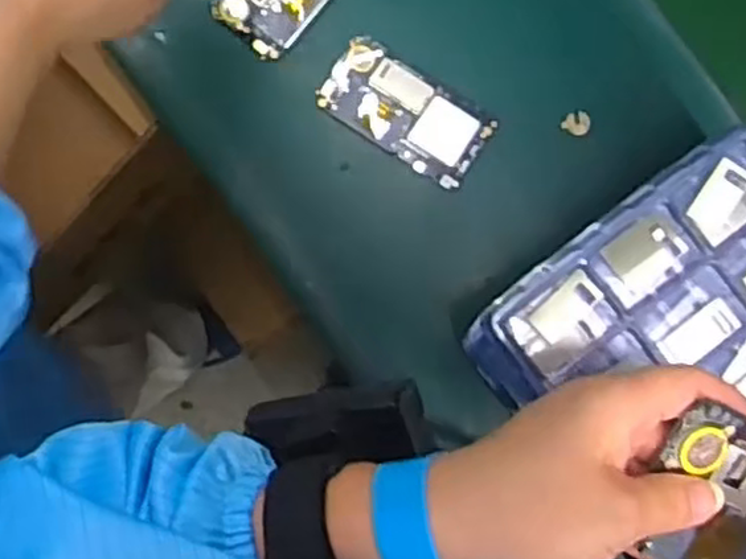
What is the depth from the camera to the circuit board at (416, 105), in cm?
66.8
